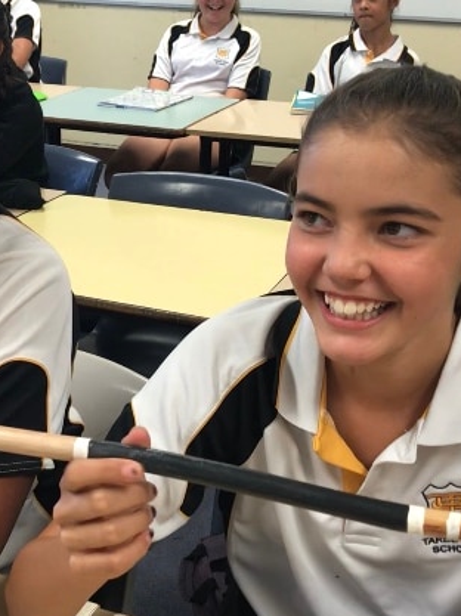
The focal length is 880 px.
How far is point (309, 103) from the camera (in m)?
3.53
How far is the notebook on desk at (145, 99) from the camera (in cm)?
364.3
